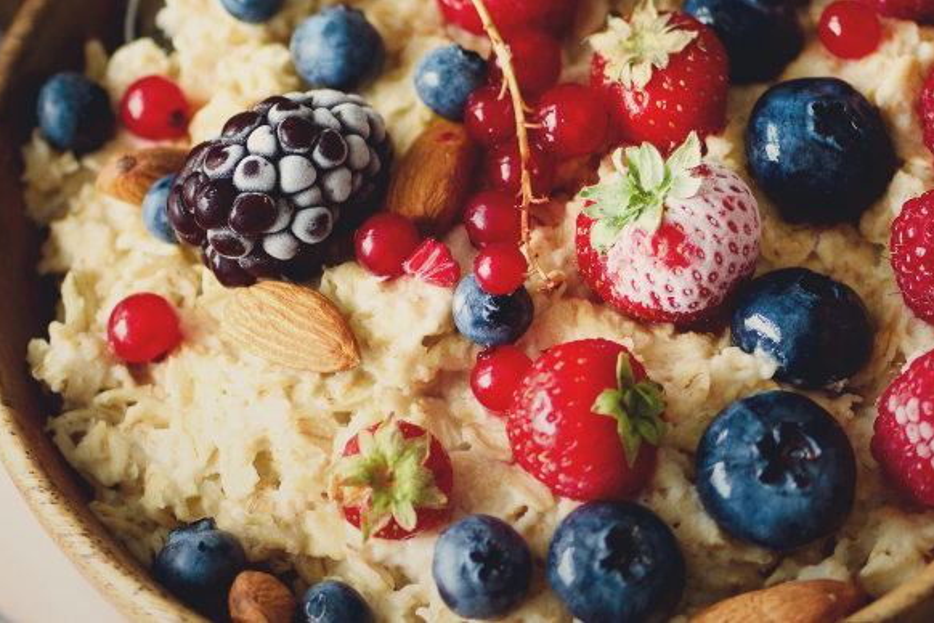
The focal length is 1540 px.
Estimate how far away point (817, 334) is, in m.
0.173
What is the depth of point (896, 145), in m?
0.189
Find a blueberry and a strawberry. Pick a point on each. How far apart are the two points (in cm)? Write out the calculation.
Blueberry: at (777, 471), depth: about 16.5 cm
Strawberry: at (668, 235), depth: about 17.6 cm
Difference across the image: about 2.6 cm
Depth difference = 17.6 - 16.5 = 1.1 cm
Distance = sqrt(difference across the image^2 + depth difference^2) = sqrt(2.6^2 + 1.1^2) = 2.8 cm
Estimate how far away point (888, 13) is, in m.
0.196
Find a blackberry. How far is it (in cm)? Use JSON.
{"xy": [283, 183], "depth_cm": 18.3}
